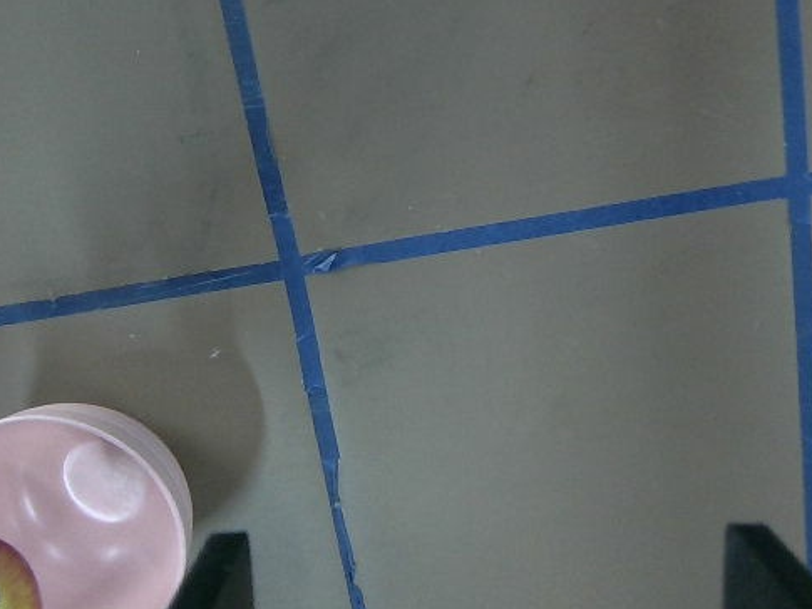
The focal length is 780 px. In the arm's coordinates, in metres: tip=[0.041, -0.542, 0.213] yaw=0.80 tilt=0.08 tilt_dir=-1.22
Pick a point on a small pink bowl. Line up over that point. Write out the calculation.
Small pink bowl: at (74, 482)
Going straight down, the gripper lands at: (468, 313)
Error right in the picture: about -0.201 m
Error up in the picture: about -0.088 m
Picture right, in the arm's axes = (cos(yaw), sin(yaw)) = (cos(0.80), sin(0.80)) = (0.697, 0.717)
Picture up, in the arm's axes = (-sin(yaw), cos(yaw)) = (-0.717, 0.697)
Move = error right * picture right + error up * picture up = -0.201 * (0.697, 0.717) + (-0.088) * (-0.717, 0.697) = (-0.077, -0.205) m
Target = tip + move = (0.041, -0.542) + (-0.077, -0.205) = (-0.036, -0.747) m
Distance to move = sqrt((-0.077)^2 + (-0.205)^2) = 0.219 m
Lined up already (within 0.02 m)? 0.219 >= 0.02, so no
